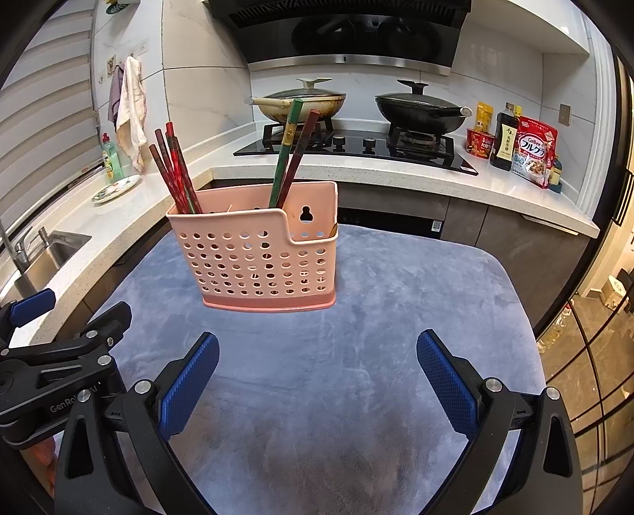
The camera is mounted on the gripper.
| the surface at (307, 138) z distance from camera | 7 in |
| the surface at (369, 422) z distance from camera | 8 in |
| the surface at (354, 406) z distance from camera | 9 in |
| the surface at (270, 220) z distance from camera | 9 in |
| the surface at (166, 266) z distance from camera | 15 in |
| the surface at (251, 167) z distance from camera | 24 in |
